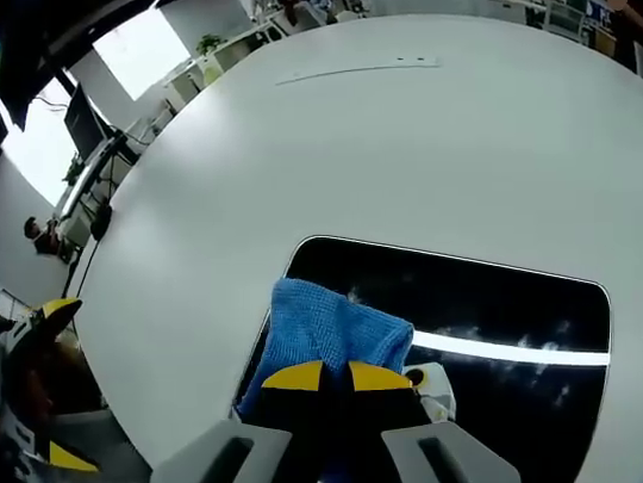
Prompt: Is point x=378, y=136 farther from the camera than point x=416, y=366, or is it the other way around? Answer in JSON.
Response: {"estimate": "point x=378, y=136"}

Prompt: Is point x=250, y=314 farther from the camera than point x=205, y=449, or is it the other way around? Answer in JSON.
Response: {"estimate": "point x=250, y=314"}

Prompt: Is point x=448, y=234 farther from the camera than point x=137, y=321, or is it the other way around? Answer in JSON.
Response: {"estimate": "point x=137, y=321"}

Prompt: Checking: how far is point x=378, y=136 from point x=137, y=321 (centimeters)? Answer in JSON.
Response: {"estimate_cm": 32.5}

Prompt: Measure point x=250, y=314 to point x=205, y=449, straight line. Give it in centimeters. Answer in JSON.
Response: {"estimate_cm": 13.1}

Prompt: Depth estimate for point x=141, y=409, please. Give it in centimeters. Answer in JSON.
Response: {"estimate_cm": 15.6}

